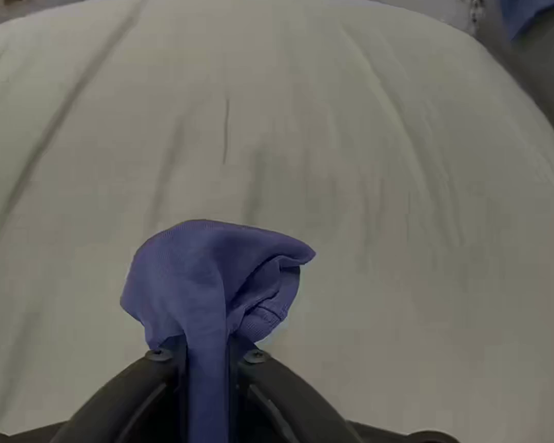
Q: Estimate the camera's range to the spot at 18,239. Use inches. Leave out the unit.
A: 7.6
Q: depth of the spot at 374,57
Use inches. Leave out the unit.
A: 16.4
Q: please estimate depth for the spot at 19,179
Use inches. Leave out the unit.
A: 8.8
Q: Estimate how far from the lens the spot at 201,100 is. Use inches. Leave out the unit.
A: 12.1
Q: Distance of the spot at 244,106 from camera < 6 in?
A: Nope.
